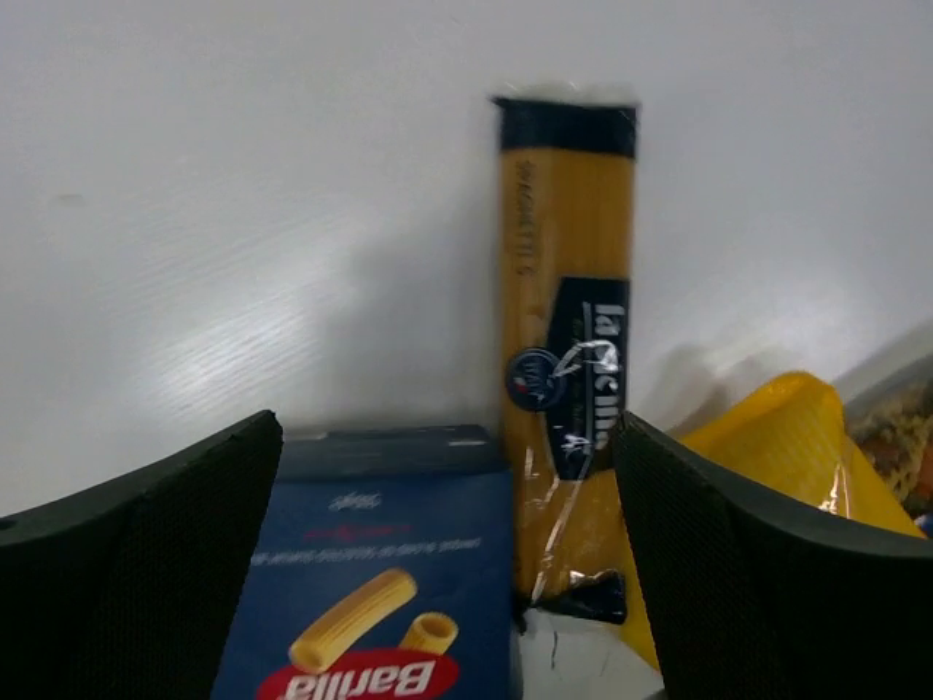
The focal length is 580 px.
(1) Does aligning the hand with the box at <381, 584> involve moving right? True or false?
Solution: false
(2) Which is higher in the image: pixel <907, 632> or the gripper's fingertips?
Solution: the gripper's fingertips
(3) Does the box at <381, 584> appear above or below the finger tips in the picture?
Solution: below
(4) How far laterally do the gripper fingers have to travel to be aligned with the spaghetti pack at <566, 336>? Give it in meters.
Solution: 0.055 meters to the right
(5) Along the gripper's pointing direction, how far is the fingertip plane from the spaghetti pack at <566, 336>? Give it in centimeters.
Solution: 11.0 centimeters
